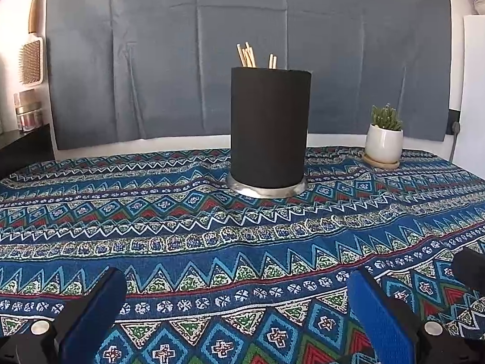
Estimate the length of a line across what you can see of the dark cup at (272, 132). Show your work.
Actual span ≈ 9.9 cm
Edge pixels: (231, 131), (306, 134)
Span in pixels = sqrt((306 - 231)^2 + (134 - 131)^2) = 75 px
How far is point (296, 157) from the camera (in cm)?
35.0
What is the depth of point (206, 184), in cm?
37.3
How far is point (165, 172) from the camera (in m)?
0.437
